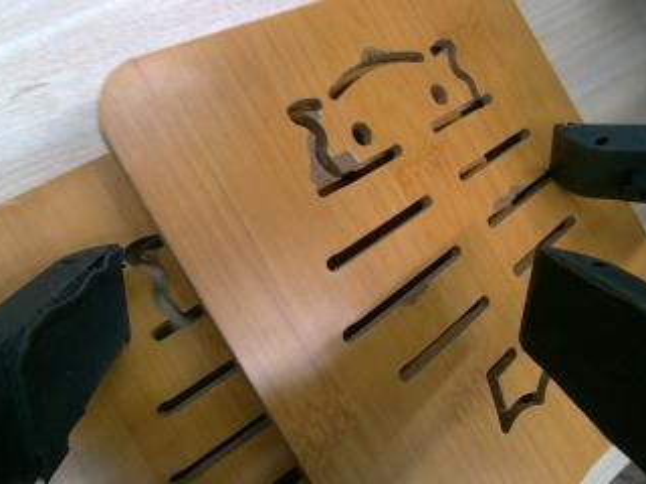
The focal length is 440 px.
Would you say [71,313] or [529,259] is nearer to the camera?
[71,313]

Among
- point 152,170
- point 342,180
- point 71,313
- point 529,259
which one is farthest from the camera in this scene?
point 529,259

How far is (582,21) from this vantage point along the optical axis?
171 millimetres

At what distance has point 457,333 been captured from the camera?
0.113 meters

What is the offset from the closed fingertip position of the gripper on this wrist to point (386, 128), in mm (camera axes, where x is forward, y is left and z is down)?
(2, -17, -37)

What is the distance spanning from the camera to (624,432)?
0.073 meters

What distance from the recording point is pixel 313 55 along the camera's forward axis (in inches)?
4.29

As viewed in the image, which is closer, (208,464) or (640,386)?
(640,386)

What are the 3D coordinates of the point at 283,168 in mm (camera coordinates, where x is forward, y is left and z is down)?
(100, 9, -17)

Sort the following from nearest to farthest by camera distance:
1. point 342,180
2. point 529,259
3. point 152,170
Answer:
point 152,170 < point 342,180 < point 529,259

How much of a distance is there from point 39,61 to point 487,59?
127 mm

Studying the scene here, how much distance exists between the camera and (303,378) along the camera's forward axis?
92 millimetres

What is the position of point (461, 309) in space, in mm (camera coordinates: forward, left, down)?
(115, -35, 17)

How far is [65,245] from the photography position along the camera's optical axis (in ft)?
0.309

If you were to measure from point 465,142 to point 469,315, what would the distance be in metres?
0.049

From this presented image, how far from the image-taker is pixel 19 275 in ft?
0.297

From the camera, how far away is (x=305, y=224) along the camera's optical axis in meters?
0.099

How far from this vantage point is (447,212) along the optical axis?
11.9 cm

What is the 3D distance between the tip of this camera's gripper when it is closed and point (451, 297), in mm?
33

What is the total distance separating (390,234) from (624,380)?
5.4cm

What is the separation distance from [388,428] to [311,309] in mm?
32

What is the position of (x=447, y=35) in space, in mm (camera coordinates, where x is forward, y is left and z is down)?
(133, -36, -61)

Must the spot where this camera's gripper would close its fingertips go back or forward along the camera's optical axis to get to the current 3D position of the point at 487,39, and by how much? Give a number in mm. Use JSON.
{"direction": "forward", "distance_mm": 27}

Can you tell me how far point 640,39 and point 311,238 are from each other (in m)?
0.167

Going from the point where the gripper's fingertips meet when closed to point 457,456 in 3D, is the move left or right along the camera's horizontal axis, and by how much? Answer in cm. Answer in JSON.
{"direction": "right", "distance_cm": 3.2}

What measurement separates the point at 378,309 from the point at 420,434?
0.030 m

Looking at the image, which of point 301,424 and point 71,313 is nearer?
point 71,313
